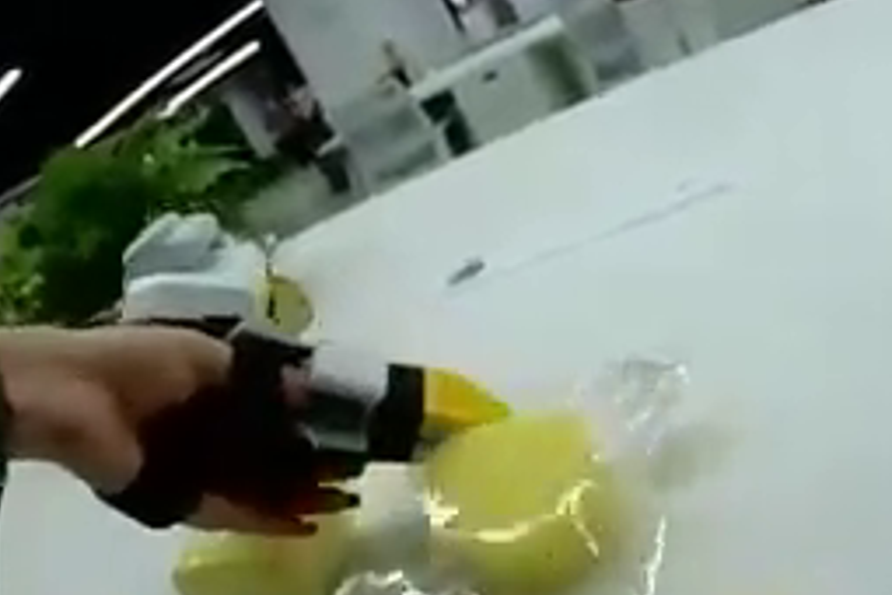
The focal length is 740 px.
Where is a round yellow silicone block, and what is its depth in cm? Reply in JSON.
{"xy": [526, 509], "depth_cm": 27.2}
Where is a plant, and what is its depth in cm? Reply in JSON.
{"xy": [54, 274], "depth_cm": 82.1}
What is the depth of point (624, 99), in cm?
102.3
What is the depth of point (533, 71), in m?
3.150
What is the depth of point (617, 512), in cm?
29.7
